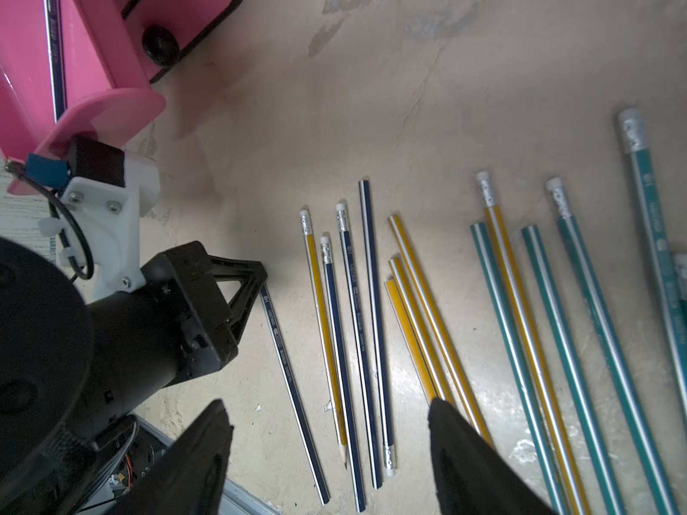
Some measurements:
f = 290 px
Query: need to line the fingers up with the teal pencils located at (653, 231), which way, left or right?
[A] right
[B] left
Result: [A] right
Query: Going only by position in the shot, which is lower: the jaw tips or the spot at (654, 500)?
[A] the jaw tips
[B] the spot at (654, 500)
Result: [B] the spot at (654, 500)
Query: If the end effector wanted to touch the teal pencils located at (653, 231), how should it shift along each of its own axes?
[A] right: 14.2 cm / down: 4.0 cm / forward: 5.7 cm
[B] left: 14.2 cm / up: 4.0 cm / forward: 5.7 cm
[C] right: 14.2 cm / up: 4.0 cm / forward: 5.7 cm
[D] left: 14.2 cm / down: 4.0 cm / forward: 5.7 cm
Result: [C] right: 14.2 cm / up: 4.0 cm / forward: 5.7 cm
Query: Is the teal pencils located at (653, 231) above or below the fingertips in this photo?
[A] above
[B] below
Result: [A] above
